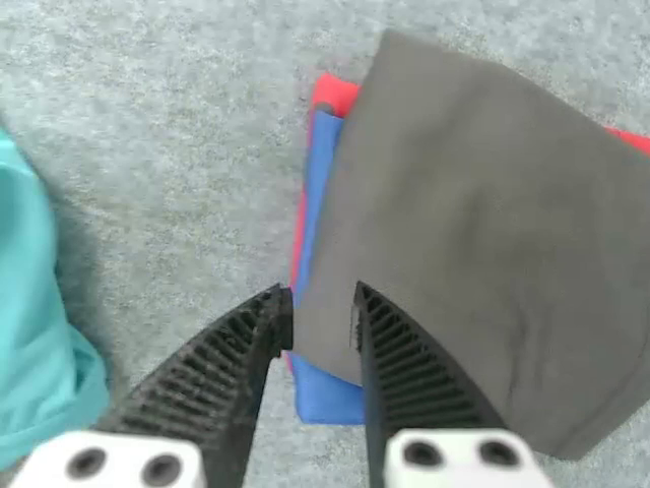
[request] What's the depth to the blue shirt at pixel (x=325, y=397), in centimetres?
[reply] 19.8 cm
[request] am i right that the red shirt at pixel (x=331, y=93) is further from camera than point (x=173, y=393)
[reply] yep
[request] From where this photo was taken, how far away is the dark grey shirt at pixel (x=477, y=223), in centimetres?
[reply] 19.8 cm
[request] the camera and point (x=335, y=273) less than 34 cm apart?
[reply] yep
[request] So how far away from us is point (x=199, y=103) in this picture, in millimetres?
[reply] 229 mm
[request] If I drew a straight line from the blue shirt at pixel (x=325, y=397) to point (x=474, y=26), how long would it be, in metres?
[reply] 0.198 m
